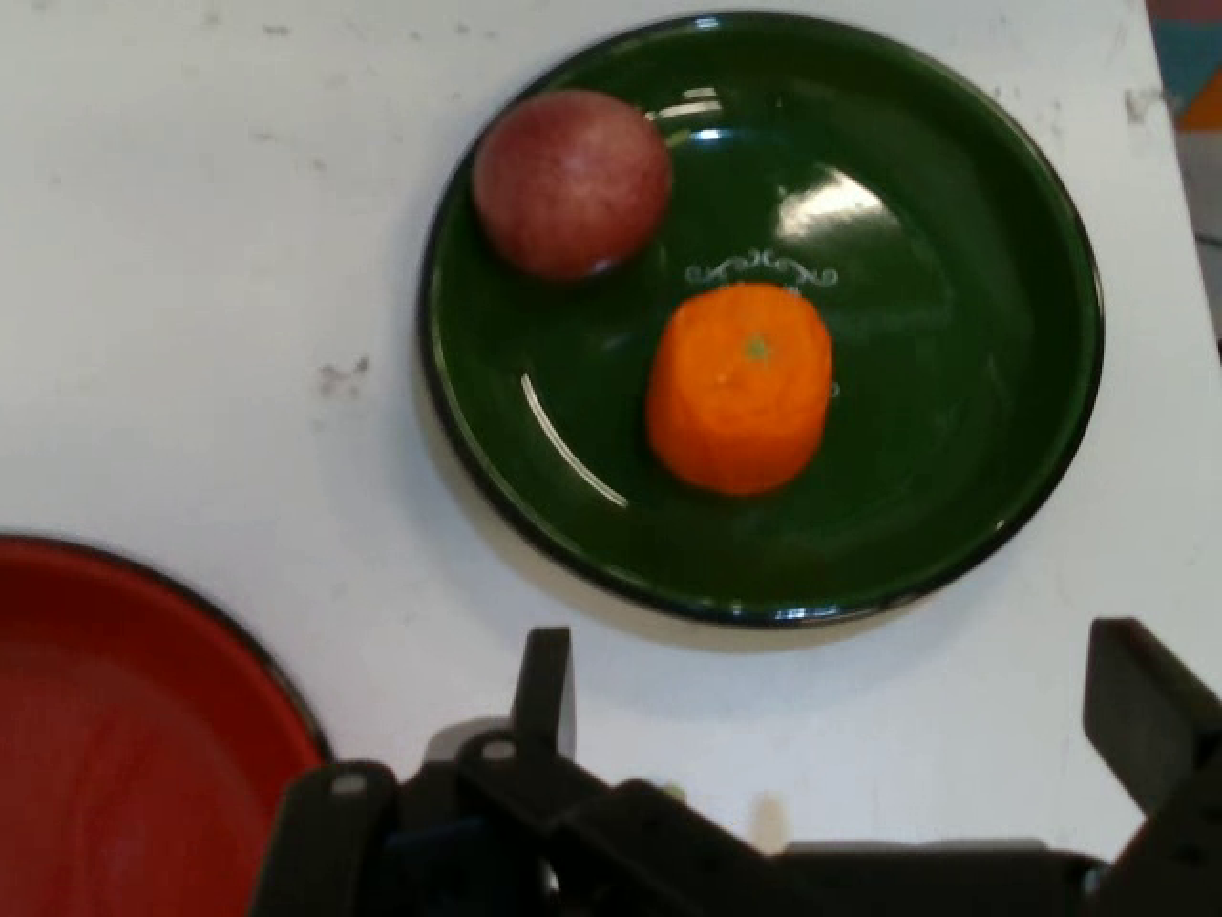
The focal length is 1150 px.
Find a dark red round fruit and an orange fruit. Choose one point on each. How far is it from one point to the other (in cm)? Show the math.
Dark red round fruit: at (569, 186), depth ~ 36.8 cm
Orange fruit: at (743, 388), depth ~ 35.1 cm
Offset in the image plane ~ 8.5 cm
Depth offset = 36.8 - 35.1 = 1.7 cm
Total distance = sqrt(offset in the image plane**2 + depth offset**2) = sqrt(8.5**2 + 1.7**2) = 8.7 cm
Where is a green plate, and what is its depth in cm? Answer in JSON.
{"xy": [955, 191], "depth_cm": 42.3}
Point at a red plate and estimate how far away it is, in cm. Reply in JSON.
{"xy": [115, 747], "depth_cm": 35.5}
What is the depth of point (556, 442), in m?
0.393
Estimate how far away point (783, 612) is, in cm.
34.8
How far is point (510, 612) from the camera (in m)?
0.376
